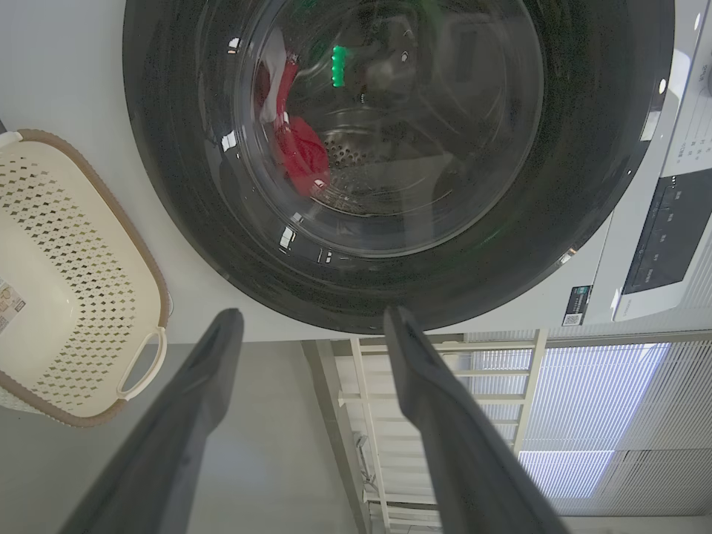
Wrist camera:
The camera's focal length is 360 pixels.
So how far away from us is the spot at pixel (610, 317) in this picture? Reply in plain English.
Roughly 20.0 in from the viewpoint.

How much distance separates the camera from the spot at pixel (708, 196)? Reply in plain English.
16.5 in, roughly.

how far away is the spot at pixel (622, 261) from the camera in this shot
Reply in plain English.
Looks like 18.2 in.

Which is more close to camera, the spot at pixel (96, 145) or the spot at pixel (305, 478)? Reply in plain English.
I'd say the spot at pixel (96, 145).

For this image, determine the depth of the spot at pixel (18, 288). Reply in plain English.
The camera is 16.2 in from the spot at pixel (18, 288).

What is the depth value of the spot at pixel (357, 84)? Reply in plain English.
17.2 in, roughly.

